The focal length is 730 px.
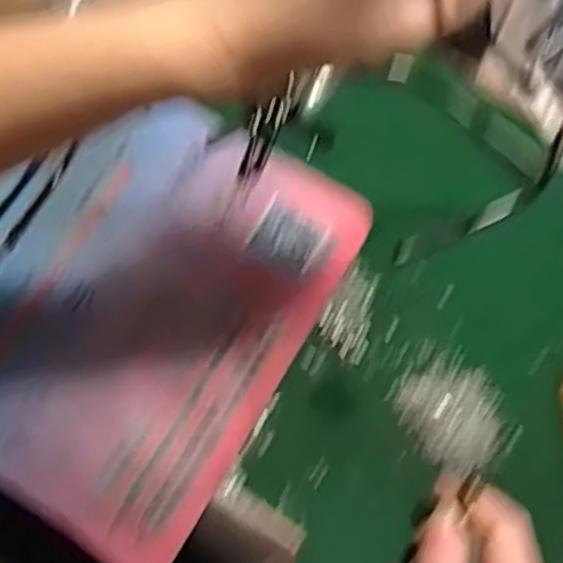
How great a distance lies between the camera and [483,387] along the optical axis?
412 millimetres

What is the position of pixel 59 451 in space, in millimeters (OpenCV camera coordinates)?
(-120, 91, 394)

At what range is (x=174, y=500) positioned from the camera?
15.13 inches

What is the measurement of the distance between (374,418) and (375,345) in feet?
0.130

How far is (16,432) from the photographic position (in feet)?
1.290

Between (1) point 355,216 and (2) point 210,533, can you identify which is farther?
(1) point 355,216

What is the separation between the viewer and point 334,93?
0.443m

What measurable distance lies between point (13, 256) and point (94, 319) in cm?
6.0

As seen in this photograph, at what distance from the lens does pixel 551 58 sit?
1.478ft

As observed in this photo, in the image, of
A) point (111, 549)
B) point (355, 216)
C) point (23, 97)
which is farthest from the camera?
point (355, 216)

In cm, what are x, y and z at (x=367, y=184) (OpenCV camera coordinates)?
(5.1, -5.8, 43.3)

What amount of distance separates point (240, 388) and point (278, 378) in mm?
21

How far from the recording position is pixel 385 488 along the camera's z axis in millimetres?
402

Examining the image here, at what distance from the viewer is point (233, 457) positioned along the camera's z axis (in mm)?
393

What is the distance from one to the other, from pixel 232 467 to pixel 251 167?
17.0cm

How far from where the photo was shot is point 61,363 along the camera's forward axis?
1.313ft

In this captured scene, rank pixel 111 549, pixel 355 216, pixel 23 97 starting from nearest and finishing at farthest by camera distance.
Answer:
pixel 23 97 → pixel 111 549 → pixel 355 216

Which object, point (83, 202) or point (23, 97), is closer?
point (23, 97)

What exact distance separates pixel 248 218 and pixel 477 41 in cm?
18.2

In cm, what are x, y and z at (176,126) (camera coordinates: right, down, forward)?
(-6.3, -9.3, 42.8)

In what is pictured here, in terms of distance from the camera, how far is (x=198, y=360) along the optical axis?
407 mm

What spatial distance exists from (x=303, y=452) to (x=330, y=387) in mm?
38

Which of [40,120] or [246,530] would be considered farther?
[246,530]
